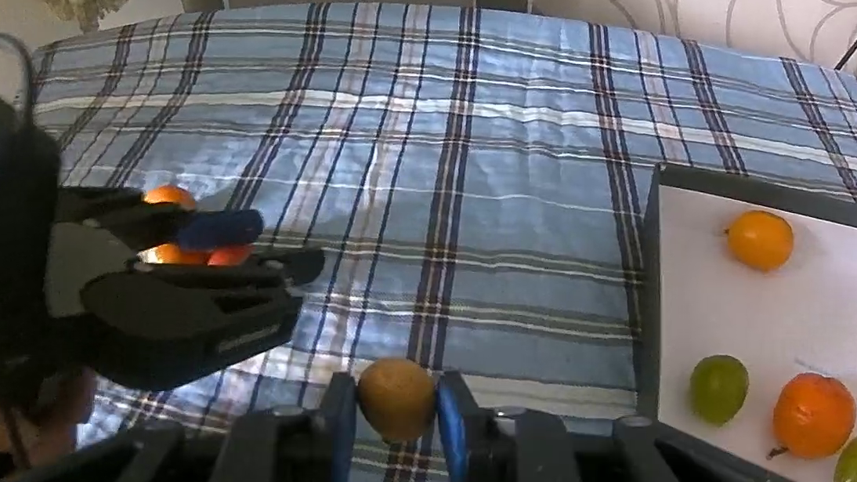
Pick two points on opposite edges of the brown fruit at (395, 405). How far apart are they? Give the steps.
Actual span: about 2.0 cm
Edges: (395, 357), (395, 442)
Apparent span = 442 - 357 = 85 px
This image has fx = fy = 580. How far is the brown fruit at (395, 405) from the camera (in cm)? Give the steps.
Depth = focal length * actual span / apparent span = 580 * 2.0 / 85 = 13.6 cm
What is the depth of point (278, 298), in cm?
21.4
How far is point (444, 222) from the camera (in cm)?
32.4
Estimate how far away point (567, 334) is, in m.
0.27
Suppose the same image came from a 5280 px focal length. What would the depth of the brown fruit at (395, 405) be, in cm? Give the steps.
Depth = focal length * actual span / apparent span = 5280 * 2.0 / 85 = 124.2 cm
